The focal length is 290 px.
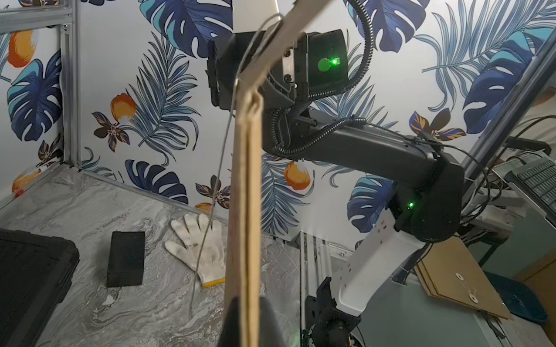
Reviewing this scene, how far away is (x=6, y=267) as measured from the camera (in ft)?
1.543

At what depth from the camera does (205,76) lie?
70.8 cm

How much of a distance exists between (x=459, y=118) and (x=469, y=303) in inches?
19.71

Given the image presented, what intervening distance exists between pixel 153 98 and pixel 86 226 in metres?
0.341

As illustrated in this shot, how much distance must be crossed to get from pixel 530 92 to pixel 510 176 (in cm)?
16.6

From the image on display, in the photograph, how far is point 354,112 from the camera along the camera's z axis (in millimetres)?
713

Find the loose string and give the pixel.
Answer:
(218,170)

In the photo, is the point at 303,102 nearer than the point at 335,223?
Yes

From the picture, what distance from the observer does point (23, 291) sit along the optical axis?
454 mm

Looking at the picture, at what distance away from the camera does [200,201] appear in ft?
2.963

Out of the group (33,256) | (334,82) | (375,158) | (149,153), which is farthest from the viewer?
(149,153)

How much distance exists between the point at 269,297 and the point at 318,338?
0.455 ft

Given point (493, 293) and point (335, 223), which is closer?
point (335, 223)

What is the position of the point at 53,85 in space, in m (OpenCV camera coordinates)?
(-0.593, -0.218, 0.707)

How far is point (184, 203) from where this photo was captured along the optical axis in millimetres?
921

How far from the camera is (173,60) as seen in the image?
69.6 cm

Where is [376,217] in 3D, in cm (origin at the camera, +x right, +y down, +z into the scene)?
(27.1, 11.2, 86.2)

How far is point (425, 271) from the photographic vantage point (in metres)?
0.935
